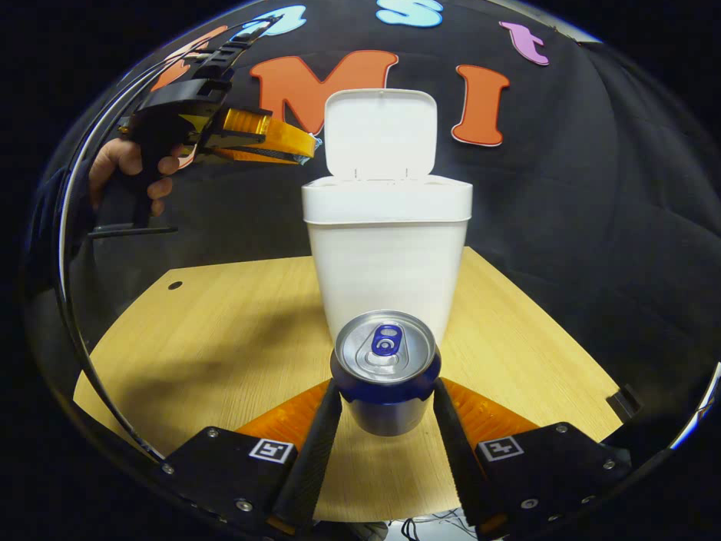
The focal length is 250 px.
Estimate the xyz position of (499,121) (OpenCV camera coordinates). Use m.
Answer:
(0.341, -0.443, 0.445)

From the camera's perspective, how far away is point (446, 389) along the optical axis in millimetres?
117

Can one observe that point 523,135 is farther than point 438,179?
Yes

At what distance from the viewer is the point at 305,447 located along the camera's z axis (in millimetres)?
70

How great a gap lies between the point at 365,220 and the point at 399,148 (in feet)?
0.728

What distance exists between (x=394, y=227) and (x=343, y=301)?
116mm

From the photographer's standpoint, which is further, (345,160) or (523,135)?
(523,135)

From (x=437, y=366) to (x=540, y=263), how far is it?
739 mm

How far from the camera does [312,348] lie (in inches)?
14.48

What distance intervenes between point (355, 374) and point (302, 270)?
572 mm

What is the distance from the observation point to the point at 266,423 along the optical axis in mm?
87

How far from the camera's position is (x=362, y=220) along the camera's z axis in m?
0.228

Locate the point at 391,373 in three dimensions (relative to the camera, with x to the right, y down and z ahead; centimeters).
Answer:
(1.3, 5.4, 10.4)

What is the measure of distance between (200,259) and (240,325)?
0.461 m

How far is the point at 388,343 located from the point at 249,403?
0.879 ft

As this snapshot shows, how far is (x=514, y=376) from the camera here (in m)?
0.260

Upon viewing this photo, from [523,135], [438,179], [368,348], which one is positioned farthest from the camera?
[523,135]

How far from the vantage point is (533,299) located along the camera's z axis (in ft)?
2.262

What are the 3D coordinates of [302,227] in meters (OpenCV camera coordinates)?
(-0.164, -0.138, 0.669)

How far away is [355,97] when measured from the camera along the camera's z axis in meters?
0.302

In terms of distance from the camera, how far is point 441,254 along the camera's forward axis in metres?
0.249

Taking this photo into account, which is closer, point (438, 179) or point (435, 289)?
point (435, 289)

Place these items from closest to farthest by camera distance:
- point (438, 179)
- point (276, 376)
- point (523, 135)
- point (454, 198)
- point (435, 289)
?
1. point (454, 198)
2. point (435, 289)
3. point (276, 376)
4. point (438, 179)
5. point (523, 135)
